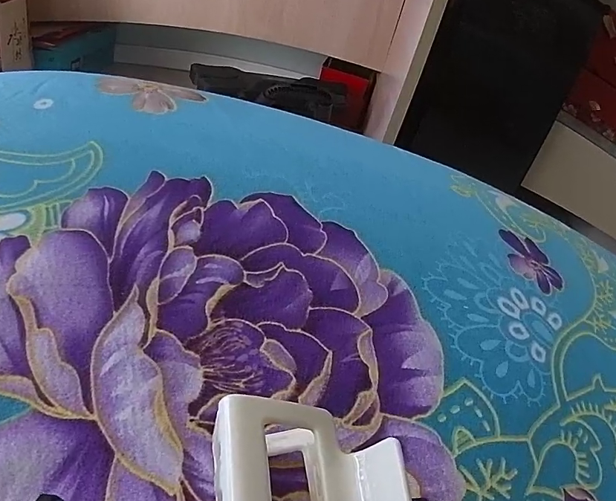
How far back from the lens is the spot at (x=513, y=424)? about 16 centimetres
Report the depth value at the spot at (x=503, y=80). about 102 centimetres
Report the depth value at the spot at (x=436, y=384). about 17 centimetres
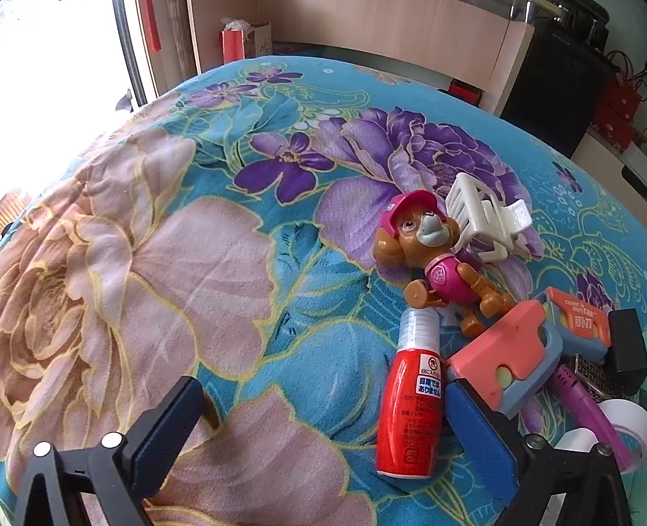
How far back from the lens is the spot at (x=196, y=216)? about 16 centimetres
Report the depth value at the spot at (x=407, y=238). about 13 centimetres
Report the depth value at the spot at (x=213, y=169). about 18 centimetres
